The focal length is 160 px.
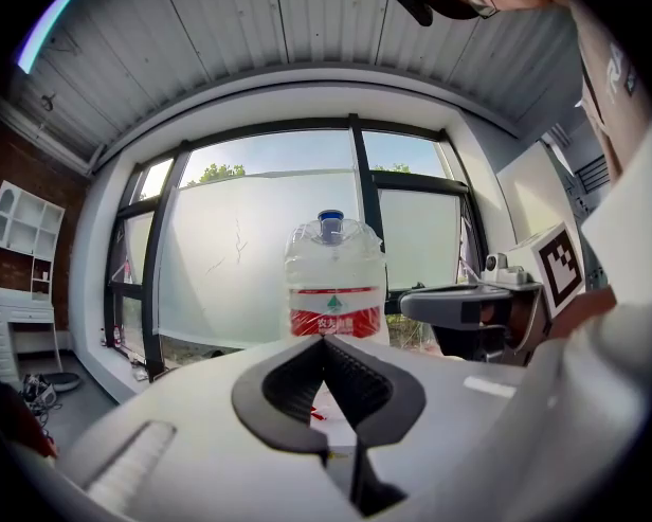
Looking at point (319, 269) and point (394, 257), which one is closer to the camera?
point (319, 269)

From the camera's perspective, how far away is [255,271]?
3.209 ft

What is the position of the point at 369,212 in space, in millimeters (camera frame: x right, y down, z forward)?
(270, -299, 937)

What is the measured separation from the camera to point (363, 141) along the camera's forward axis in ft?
3.392

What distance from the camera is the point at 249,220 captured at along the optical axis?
1024 millimetres

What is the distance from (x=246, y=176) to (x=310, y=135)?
0.644 m

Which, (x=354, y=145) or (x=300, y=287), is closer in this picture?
(x=300, y=287)

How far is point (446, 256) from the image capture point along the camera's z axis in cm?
110.1

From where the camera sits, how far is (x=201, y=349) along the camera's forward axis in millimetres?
899

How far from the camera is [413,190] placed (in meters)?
1.037

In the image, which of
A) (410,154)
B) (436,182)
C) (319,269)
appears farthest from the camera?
(410,154)

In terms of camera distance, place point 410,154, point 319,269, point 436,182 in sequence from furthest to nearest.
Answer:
1. point 410,154
2. point 436,182
3. point 319,269

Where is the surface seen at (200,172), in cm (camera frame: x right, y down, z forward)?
(-113.0, -80.0, 110.1)

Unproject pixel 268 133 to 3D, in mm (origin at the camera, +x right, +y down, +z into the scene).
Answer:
(-508, -1124, 1138)

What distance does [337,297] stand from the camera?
11.38 inches

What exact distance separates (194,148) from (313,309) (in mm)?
1978

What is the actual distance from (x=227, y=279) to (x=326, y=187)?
92.7 centimetres

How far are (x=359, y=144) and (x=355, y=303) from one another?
1217 mm

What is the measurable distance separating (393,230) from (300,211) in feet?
2.118

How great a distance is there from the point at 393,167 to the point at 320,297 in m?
1.262

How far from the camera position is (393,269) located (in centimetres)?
101.5

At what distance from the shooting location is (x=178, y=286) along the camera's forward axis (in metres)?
0.955
